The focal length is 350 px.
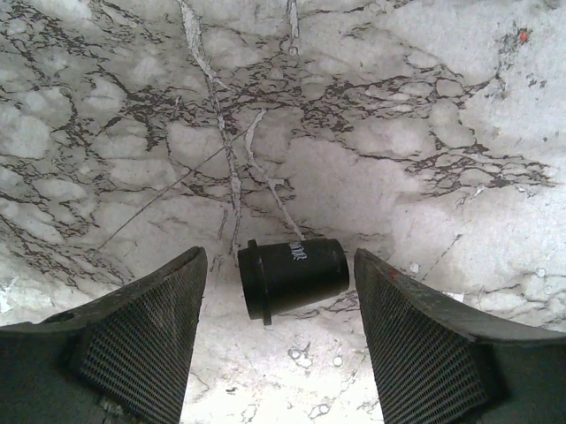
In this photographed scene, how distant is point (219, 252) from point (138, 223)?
4.2 centimetres

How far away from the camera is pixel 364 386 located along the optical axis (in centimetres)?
16.6

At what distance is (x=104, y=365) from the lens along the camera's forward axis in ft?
0.223

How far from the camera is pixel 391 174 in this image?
0.163m

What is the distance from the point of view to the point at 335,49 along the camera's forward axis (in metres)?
0.162

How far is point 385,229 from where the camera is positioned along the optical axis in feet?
0.536

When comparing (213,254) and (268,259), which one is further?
(213,254)

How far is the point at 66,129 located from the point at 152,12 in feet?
0.231

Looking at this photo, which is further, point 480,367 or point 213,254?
point 213,254

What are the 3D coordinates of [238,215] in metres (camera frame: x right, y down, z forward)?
(-0.021, 0.001, 0.166)

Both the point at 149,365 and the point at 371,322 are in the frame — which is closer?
the point at 149,365

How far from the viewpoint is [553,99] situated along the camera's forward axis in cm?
15.8

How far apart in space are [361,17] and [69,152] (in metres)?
0.155

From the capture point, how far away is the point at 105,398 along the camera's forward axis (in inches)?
2.75

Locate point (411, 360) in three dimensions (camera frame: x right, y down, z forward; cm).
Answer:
(3.1, 3.5, 8.1)

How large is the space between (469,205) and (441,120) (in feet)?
0.137

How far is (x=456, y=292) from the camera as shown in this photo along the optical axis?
163 mm

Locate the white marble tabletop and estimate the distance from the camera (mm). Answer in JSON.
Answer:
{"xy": [398, 115], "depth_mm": 162}
